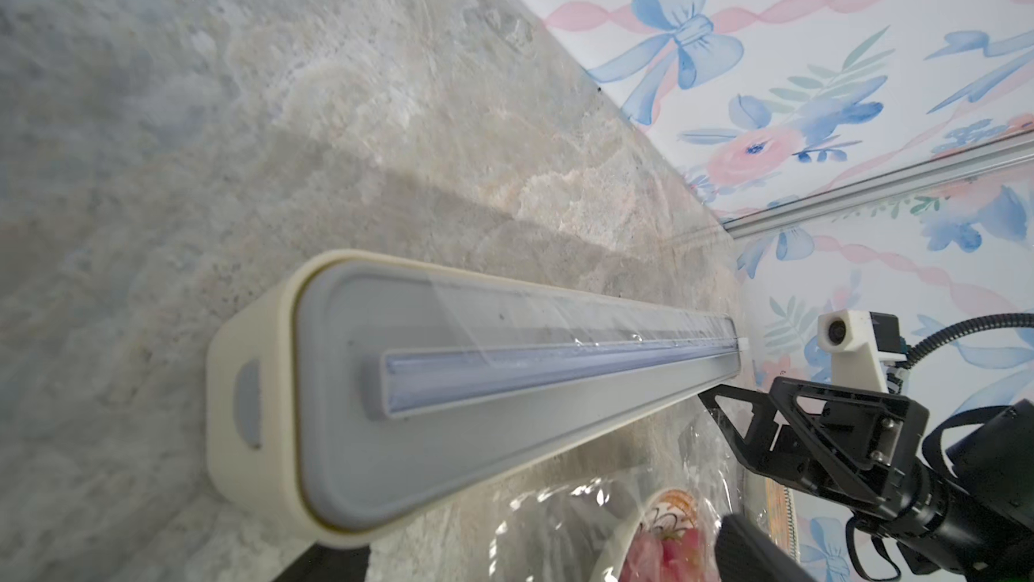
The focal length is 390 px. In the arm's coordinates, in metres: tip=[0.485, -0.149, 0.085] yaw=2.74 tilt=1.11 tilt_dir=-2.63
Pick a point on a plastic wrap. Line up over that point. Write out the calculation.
Plastic wrap: pixel (601, 569)
Going straight down, the gripper lands at: (395, 505)
Gap right in the picture ~ 0.098 m
Gap up in the picture ~ -0.033 m
Picture right, in the arm's axes = (cos(yaw), sin(yaw)) = (cos(2.74), sin(2.74)) = (-0.920, 0.391)
Picture up, in the arm's axes = (-sin(yaw), cos(yaw)) = (-0.391, -0.920)
Move = gap right * picture right + gap up * picture up = 0.098 * (-0.920, 0.391) + (-0.033) * (-0.391, -0.920) = (-0.077, 0.069) m
Target = tip + move = (0.485, -0.149) + (-0.077, 0.069) = (0.408, -0.080) m
Distance to move = sqrt((-0.077)**2 + 0.069**2) = 0.103 m
Lined up before moving (within 0.02 m)? 0.103 >= 0.02, so no
